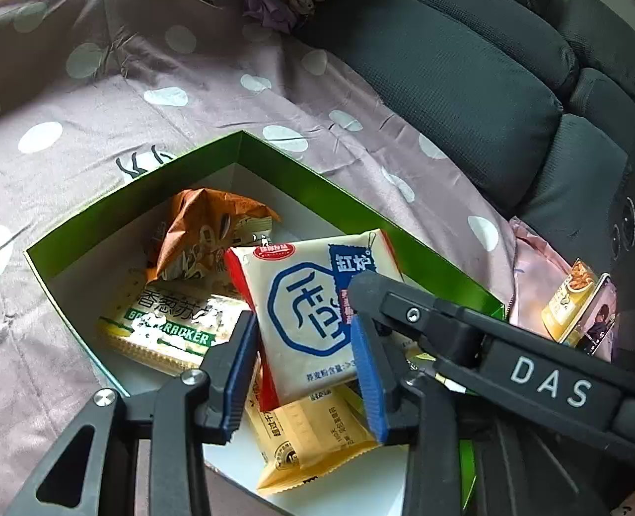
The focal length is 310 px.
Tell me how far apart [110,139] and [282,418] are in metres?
0.35

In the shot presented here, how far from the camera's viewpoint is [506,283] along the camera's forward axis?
1.362 feet

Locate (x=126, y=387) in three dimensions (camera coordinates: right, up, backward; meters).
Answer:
(-0.121, -0.085, -0.155)

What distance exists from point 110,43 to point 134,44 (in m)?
0.05

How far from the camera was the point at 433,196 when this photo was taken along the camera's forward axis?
481 millimetres

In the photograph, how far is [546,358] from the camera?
0.154 ft

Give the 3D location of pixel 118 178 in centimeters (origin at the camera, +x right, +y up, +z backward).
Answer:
(-20.5, 8.0, -25.8)

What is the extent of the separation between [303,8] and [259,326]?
0.82 meters

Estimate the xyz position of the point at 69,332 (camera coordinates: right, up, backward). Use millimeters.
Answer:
(-177, -56, -159)

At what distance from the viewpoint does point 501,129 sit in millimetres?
522

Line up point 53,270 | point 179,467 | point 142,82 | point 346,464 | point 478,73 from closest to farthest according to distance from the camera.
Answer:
point 179,467 < point 53,270 < point 346,464 < point 142,82 < point 478,73

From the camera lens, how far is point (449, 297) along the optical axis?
24.4cm

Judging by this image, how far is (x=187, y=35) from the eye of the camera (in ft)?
1.45

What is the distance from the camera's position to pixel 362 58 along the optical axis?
57.8 cm

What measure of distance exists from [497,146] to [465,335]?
2.074 ft

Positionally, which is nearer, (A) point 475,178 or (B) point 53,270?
(B) point 53,270

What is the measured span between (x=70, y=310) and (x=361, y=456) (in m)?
0.23

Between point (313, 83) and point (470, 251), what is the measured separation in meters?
0.47

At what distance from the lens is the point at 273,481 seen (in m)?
0.14

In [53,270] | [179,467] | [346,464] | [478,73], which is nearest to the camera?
[179,467]

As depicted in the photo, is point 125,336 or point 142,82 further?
point 142,82

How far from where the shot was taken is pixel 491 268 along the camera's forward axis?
0.43 metres

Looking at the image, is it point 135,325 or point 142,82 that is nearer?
point 135,325
